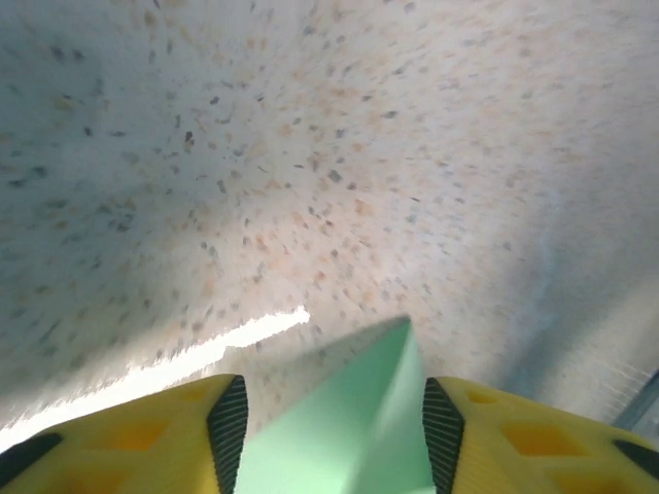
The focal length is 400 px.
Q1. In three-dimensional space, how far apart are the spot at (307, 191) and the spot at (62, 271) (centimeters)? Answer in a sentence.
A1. A straight line from the spot at (307, 191) to the spot at (62, 271) would be 6.4 cm long.

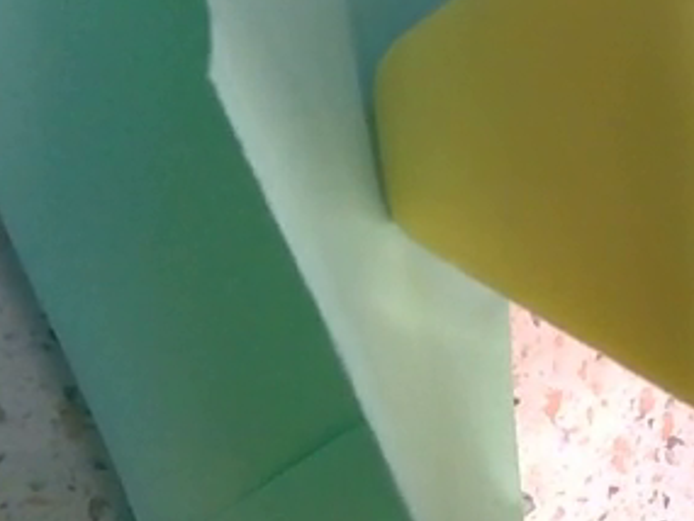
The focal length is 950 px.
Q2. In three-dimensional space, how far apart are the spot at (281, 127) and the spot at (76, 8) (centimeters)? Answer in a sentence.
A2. A straight line from the spot at (281, 127) to the spot at (76, 8) would be 2.4 cm long.

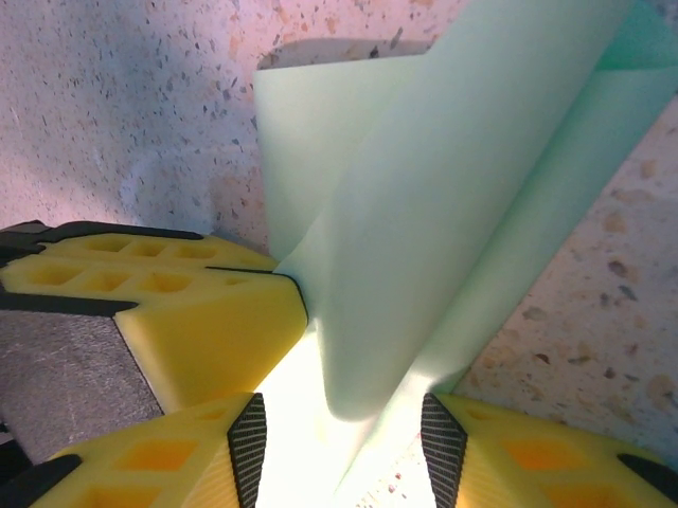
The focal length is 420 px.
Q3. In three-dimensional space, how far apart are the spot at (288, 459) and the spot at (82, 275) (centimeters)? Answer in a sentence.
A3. A straight line from the spot at (288, 459) to the spot at (82, 275) would be 9.5 cm long.

